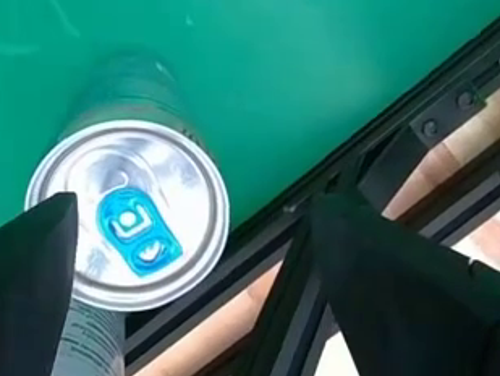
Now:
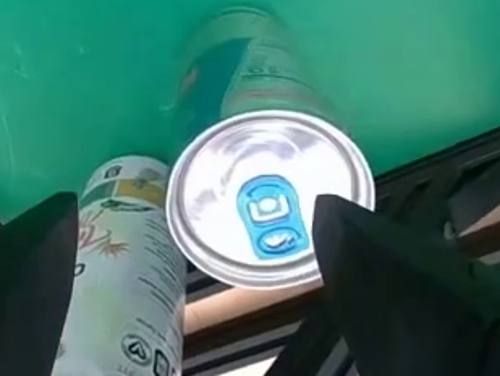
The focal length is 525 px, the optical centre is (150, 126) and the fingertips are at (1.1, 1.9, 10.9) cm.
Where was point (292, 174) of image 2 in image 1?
[144, 183]
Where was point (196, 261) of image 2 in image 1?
[78, 295]
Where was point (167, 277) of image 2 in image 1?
[91, 331]
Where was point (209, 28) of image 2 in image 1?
[90, 78]
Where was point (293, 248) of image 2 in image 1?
[168, 258]
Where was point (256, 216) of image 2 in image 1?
[121, 233]
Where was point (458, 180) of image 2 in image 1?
[362, 164]
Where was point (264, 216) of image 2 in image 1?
[128, 231]
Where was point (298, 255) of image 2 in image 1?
[177, 264]
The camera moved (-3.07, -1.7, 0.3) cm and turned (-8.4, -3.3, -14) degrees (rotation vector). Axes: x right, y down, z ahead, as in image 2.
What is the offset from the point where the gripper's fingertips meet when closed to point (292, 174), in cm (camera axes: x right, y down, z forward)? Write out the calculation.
In image 1: (144, 183)
Lens distortion: small
With the camera's turn undone = (144, 183) rotated by (8.4, 3.3, 14) degrees = (170, 107)
Parallax in x = 170 − 292 = -122 px
Pixels from centre = 170 − 150 = 20 px
Depth = (focal length × move right − pixels from centre × move ahead) / parallax = (525 × (-3.07) − 20 × 0.3) / (-122) = (-1611.75 − 6) / (-122) = -1617.75 / (-122) = 13.3 cm
Right of the camera = (x − centre x) × depth / focal length = (292 − 150) × 13.3 / 525 = 3.6 cm
Down from the camera = (y − centre y) × depth / focal length = (174 − 126) × 13.3 / 525 = 1.2 cm
Offset = (right, down, depth) − fingertips = (3.6, 1.2, 13.3) − (1.1, 1.9, 10.9) = (2.5, -0.7, 2.4) cm
Between the fingers? no
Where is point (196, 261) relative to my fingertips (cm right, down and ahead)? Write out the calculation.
In image 1: (78, 295)
Lens distortion: small
With the camera's turn undone = (78, 295) rotated by (8.4, 3.3, 14) degrees = (82, 195)
Parallax in x = 82 − 196 = -114 px
Pixels from centre = 82 − 150 = -68 px
Depth = (focal length × move right − pixels from centre × move ahead) / parallax = (525 × (-3.07) − (-68) × 0.3) / (-114) = (-1611.75 − (-20.4)) / (-114) = -1591.35 / (-114) = 14.0 cm
Right of the camera = (x − centre x) × depth / focal length = (196 − 150) × 14.0 / 525 = 1.2 cm
Down from the camera = (y − centre y) × depth / focal length = (261 − 126) × 14.0 / 525 = 3.6 cm
Offset = (right, down, depth) − fingertips = (1.2, 3.6, 14.0) − (1.1, 1.9, 10.9) = (0.1, 1.7, 3.1) cm
Between the fingers? no
